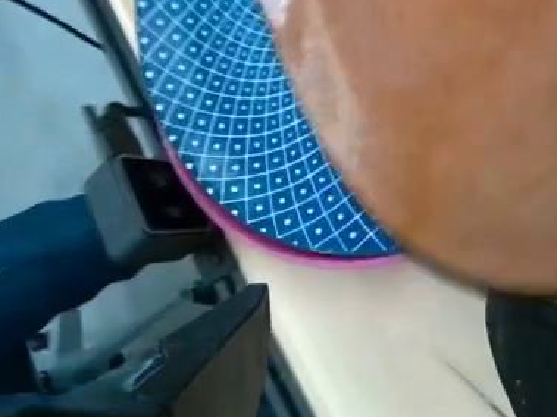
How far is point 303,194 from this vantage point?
204 millimetres

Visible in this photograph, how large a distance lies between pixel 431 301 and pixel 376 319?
2.6 cm

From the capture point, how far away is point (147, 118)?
0.282 meters

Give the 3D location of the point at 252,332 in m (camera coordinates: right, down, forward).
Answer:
(-0.005, 0.023, 0.088)

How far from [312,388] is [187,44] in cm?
17.1

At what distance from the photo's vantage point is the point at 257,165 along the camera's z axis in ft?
0.710

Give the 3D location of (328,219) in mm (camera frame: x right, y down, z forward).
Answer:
(21, 4, 193)

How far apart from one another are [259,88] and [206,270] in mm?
95

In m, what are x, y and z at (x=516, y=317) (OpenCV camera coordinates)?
(0.046, 0.021, 0.086)

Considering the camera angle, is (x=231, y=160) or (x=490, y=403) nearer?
(x=490, y=403)

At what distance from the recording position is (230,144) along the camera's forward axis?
0.223 metres

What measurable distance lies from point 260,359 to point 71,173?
4.934ft

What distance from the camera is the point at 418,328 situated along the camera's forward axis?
19.7cm

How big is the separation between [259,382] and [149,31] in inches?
7.61

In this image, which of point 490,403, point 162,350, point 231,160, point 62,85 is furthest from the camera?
point 62,85

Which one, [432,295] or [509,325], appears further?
[432,295]

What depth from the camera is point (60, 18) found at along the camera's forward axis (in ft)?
4.939

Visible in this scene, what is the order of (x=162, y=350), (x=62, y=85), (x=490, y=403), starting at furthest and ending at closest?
(x=62, y=85) > (x=490, y=403) > (x=162, y=350)

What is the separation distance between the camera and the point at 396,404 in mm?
200

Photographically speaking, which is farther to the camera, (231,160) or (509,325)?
(231,160)

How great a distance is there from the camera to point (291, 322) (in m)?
0.228

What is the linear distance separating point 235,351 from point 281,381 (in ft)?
0.530

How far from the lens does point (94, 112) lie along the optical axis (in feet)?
0.834
